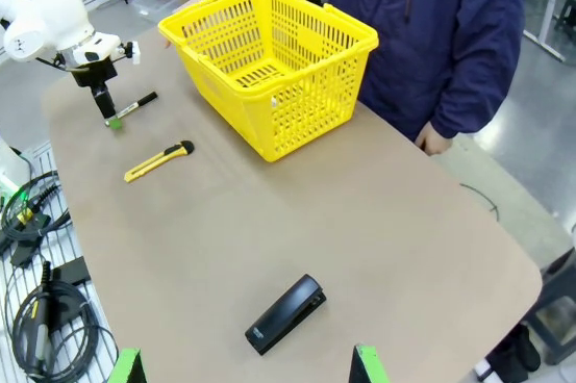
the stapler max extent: 0.11 m
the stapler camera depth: 0.46 m
